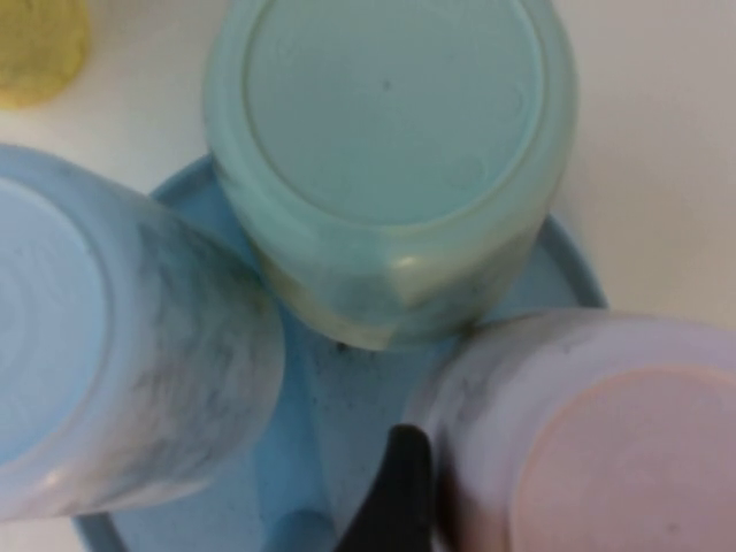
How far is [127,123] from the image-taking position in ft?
0.884

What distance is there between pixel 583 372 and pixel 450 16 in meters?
0.058

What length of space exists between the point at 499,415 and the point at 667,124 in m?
0.202

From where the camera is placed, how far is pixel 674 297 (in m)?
0.256

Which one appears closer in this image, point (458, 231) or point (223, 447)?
point (458, 231)

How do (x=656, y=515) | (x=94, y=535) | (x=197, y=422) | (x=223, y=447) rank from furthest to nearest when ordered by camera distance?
1. (x=94, y=535)
2. (x=223, y=447)
3. (x=197, y=422)
4. (x=656, y=515)

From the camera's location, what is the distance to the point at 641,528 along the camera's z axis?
3.74 inches

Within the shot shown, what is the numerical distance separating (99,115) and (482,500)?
0.749 feet

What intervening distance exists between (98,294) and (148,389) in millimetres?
17

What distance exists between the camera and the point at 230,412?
5.76 inches

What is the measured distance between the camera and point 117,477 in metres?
0.113

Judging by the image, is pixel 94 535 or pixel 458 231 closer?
pixel 458 231

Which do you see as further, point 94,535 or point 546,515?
point 94,535

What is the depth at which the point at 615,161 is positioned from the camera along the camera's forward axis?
264mm

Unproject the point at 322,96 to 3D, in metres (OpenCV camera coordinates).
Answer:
(-0.007, -0.031, 0.110)

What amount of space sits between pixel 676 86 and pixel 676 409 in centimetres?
20.8

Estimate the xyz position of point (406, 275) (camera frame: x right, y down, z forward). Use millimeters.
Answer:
(7, -3, 112)

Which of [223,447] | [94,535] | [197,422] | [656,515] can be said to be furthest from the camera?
[94,535]

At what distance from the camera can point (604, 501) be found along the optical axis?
0.313 feet

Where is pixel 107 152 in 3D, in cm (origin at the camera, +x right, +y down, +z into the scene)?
(-9.9, -5.3, 26.8)

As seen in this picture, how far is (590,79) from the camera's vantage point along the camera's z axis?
0.879 feet

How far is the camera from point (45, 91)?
25.7 cm

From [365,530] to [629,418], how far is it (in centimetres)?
4.1
